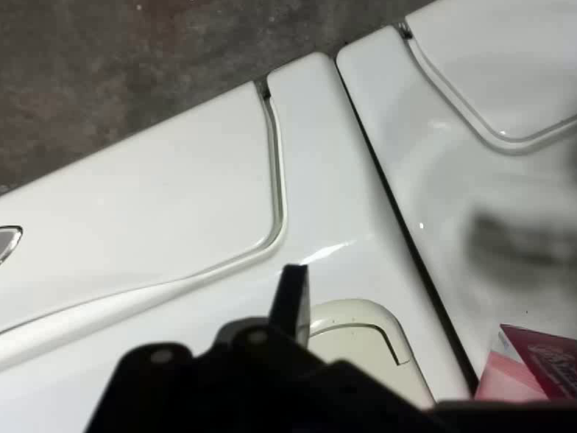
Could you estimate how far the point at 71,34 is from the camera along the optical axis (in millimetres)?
1229

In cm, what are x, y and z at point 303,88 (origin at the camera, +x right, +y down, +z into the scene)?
(1.3, -10.2, 43.1)

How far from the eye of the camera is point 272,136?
17.15 inches

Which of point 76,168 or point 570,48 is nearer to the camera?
point 570,48

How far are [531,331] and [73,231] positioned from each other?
0.38m

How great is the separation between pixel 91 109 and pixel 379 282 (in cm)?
104.5

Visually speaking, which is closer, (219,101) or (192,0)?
(219,101)

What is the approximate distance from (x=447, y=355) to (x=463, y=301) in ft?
0.15

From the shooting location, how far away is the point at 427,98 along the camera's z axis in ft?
1.31

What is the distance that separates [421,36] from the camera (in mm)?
407

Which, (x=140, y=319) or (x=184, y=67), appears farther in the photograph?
(x=184, y=67)

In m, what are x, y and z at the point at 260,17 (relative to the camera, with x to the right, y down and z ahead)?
(-0.057, -0.418, 1.153)

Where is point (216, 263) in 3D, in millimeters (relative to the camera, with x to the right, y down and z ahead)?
(-56, 38, 437)

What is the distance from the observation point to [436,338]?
1.337ft

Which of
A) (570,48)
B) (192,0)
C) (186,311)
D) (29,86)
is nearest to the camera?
(570,48)

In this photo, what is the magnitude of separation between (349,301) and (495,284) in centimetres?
11.3

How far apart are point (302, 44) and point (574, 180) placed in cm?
87.5

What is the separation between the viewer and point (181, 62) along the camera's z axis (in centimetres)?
121.0

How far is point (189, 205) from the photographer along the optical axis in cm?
45.1

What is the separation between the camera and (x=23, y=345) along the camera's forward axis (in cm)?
50.2

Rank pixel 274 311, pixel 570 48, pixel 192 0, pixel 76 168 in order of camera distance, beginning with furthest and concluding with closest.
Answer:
pixel 192 0 > pixel 76 168 > pixel 570 48 > pixel 274 311

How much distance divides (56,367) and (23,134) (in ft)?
3.19

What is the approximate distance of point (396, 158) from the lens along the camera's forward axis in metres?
0.41
